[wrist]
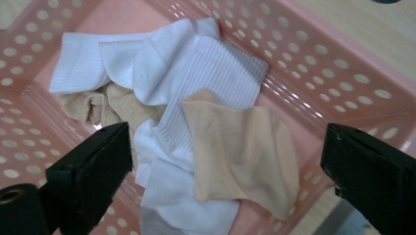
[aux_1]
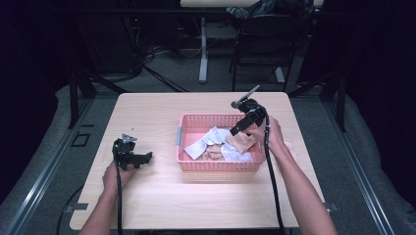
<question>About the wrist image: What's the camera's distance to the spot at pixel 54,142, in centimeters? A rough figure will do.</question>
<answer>21</answer>
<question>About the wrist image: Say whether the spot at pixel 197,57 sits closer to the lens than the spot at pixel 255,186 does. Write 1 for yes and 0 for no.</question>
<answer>0</answer>
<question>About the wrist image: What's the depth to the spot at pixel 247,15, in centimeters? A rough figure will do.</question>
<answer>16</answer>
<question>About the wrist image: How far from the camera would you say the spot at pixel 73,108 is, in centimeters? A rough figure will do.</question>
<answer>21</answer>
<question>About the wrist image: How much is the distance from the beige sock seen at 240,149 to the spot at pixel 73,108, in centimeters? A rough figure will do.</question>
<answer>17</answer>
